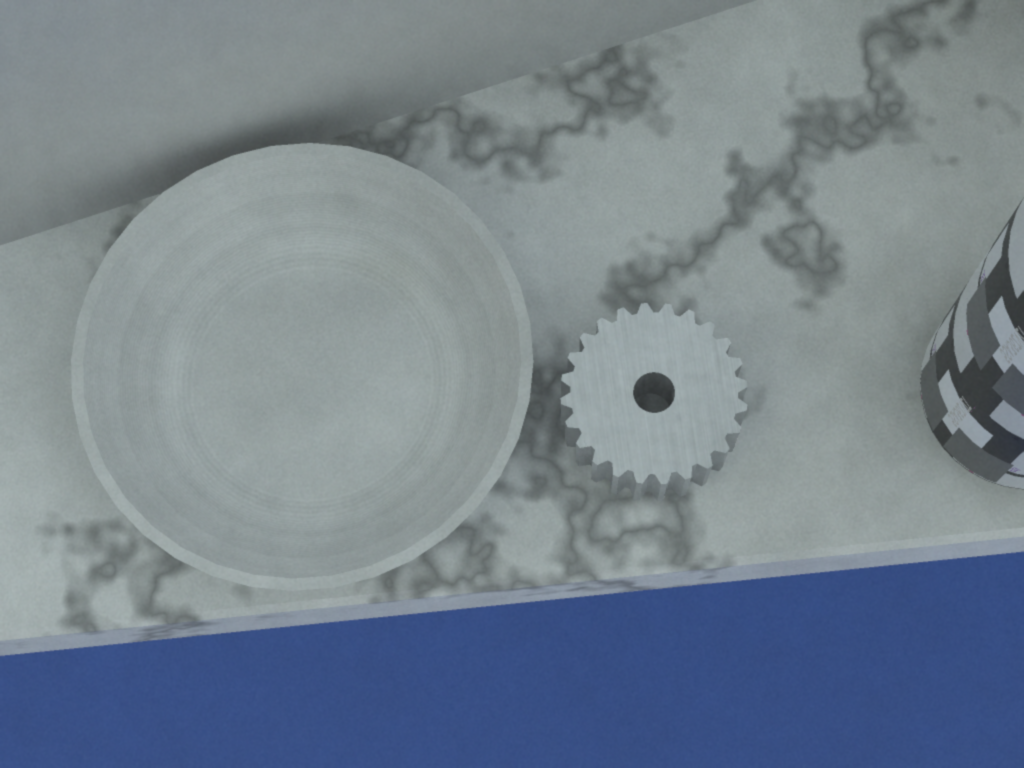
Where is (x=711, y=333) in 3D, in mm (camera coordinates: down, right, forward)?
(-13, 50, 506)

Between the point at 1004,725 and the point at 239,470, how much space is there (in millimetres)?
953

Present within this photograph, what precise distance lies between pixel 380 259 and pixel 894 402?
13.9cm

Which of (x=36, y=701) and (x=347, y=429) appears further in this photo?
(x=36, y=701)

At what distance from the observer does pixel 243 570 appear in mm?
490

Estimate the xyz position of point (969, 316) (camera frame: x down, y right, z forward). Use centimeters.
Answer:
(-1.5, 10.4, 45.6)

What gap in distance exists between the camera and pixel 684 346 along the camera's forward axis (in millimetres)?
505

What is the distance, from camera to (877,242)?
533 mm

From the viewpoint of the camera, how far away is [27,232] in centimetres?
53.7

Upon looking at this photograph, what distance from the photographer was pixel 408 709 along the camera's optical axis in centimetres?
136.9

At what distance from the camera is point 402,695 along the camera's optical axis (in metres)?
1.371

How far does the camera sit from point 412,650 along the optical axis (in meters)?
1.379

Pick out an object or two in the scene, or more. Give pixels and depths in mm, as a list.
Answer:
- gear [666, 372]: 503 mm

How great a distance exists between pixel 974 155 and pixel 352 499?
0.622ft

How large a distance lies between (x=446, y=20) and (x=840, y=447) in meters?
0.148

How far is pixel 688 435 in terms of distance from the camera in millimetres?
499

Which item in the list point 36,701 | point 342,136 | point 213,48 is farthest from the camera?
point 36,701
